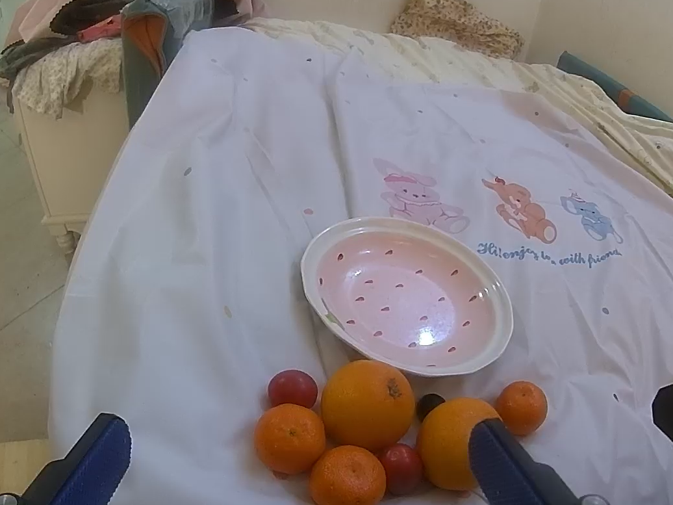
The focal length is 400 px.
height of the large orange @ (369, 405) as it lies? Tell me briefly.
It stands 2.7 cm high.
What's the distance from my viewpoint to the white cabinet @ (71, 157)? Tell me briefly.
I'd estimate 79.0 cm.
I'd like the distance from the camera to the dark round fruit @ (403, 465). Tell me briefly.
The camera is 22.9 cm from the dark round fruit @ (403, 465).
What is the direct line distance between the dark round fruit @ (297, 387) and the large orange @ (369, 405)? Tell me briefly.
Estimated: 4.9 cm.
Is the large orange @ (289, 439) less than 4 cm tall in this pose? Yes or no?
yes
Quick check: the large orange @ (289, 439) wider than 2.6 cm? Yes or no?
yes
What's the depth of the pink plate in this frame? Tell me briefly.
Approximately 37.3 cm.
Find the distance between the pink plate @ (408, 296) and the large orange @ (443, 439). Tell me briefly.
They're about 17.1 cm apart.
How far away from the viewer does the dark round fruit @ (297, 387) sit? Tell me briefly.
Its depth is about 26.0 cm.
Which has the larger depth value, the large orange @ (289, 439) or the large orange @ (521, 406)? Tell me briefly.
The large orange @ (521, 406), it's more distant.
